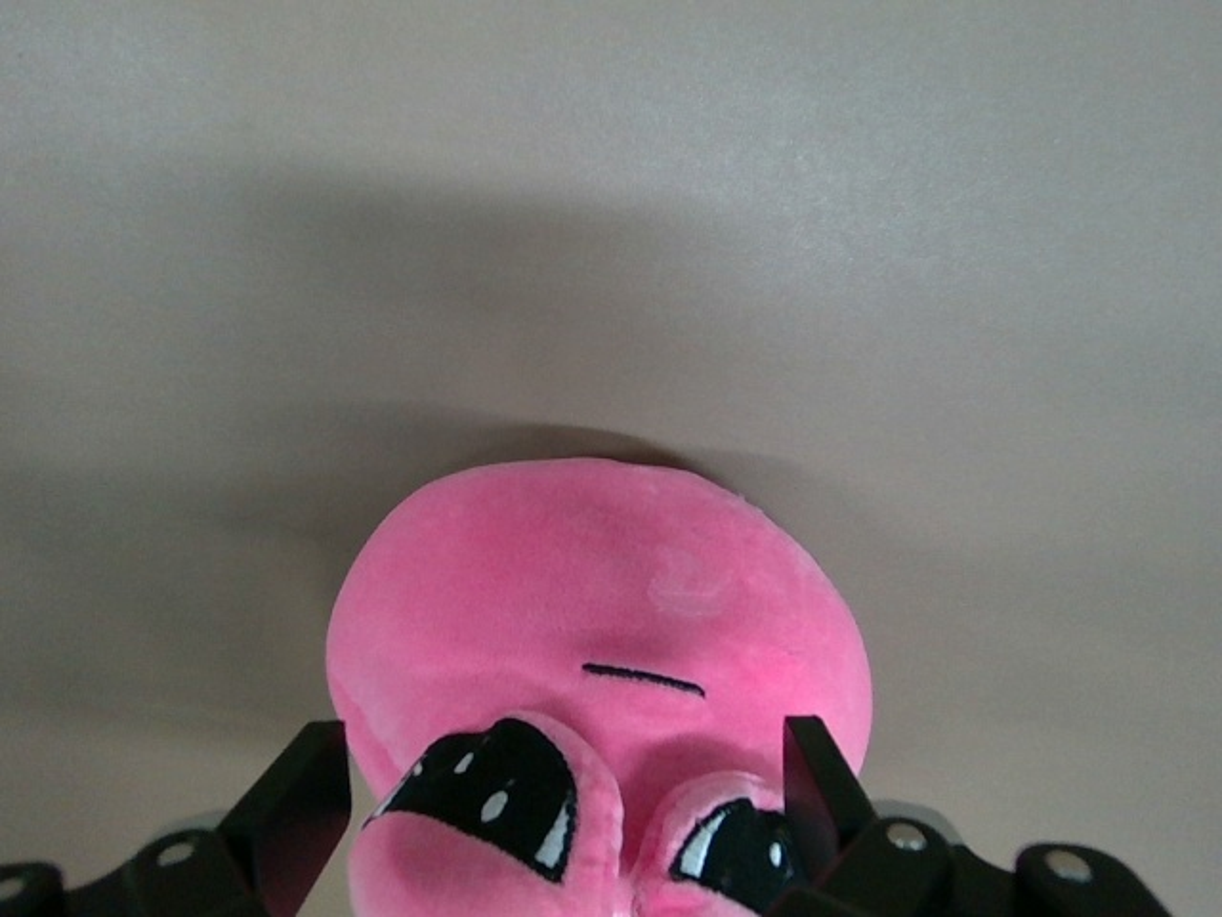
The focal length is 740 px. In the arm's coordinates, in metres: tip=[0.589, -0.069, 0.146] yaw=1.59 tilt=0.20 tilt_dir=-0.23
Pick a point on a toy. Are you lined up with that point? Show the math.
Toy: at (575, 644)
Going straight down, the gripper lands at: (577, 660)
Offset right in the picture ≈ -0.001 m
Offset up in the picture ≈ 0.002 m
Picture right, in the arm's axes = (cos(yaw), sin(yaw)) = (cos(1.59), sin(1.59)) = (-0.019, 1.000)
Picture up, in the arm's axes = (-sin(yaw), cos(yaw)) = (-1.000, -0.019)
Move = offset right · picture right + offset up · picture up = -0.001 · (-0.019, 1.000) + 0.002 · (-1.000, -0.019) = (-0.002, -0.001) m
Goal = tip + move = (0.589, -0.069) + (-0.002, -0.001) = (0.587, -0.070) m
Length of the move = √((-0.002)² + (-0.001)²) = 0.002 m
Lined up (within 0.02 m)? 0.002 < 0.02, so yes
